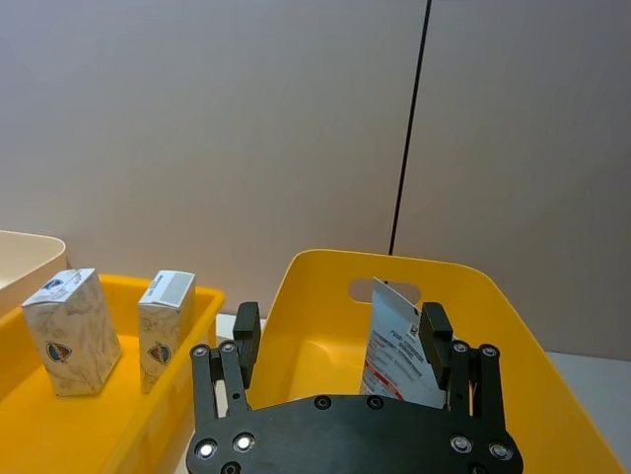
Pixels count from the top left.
What's the camera depth reading for the spot at pixel x=85, y=330 in centimeters? Format: JSON
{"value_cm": 33.7}
Which is nearest the camera out of the spot at pixel x=495, y=244 and the tube at x=399, y=350? Format: JSON
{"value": "tube at x=399, y=350"}
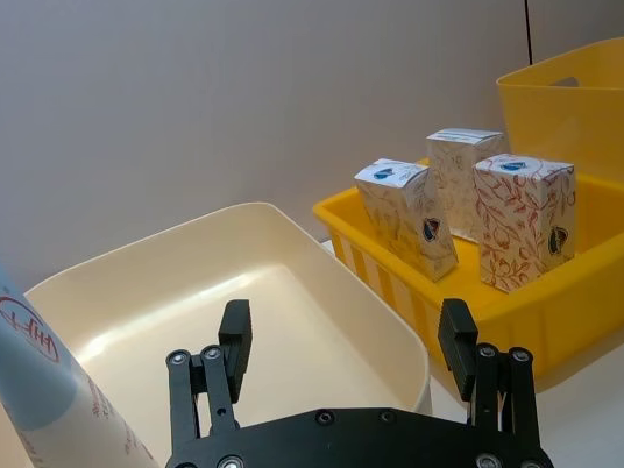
What's the camera depth reading for the spot at pixel x=107, y=118 in centimeters? Format: JSON
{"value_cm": 41.7}
Which is nearest the camera out of the tube at x=29, y=378 and the spot at pixel x=398, y=366? Format: JSON
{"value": "tube at x=29, y=378"}
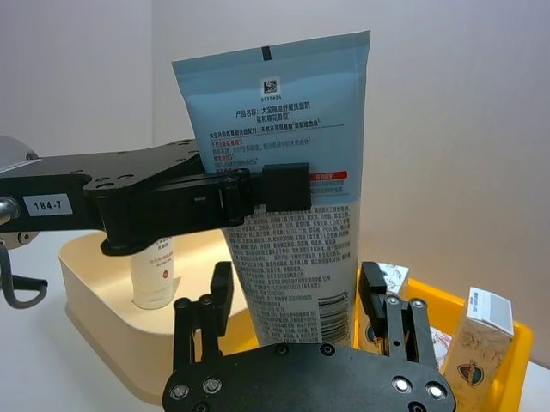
What's the camera depth reading for the tall light-blue-and-white tube at x=289, y=215 in centimeters? Format: JSON
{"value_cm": 13.3}
Which is nearest the camera out of the spot at pixel x=270, y=73 and the spot at pixel x=461, y=383? Format: JSON
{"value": "spot at pixel x=270, y=73"}
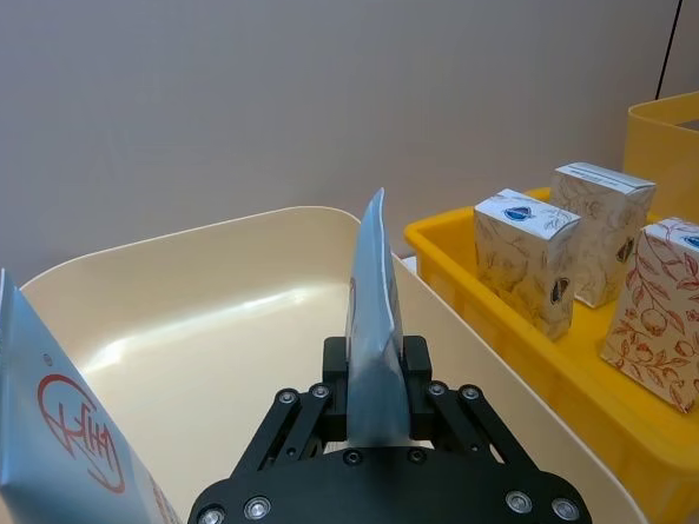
What's the camera depth reading for the light-blue squeeze tube at x=373, y=286 in centimeters? Format: JSON
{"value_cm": 15.2}
Which is nearest the camera out of the spot at pixel x=396, y=176 and the spot at pixel x=34, y=224? Format: JSON
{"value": "spot at pixel x=34, y=224"}
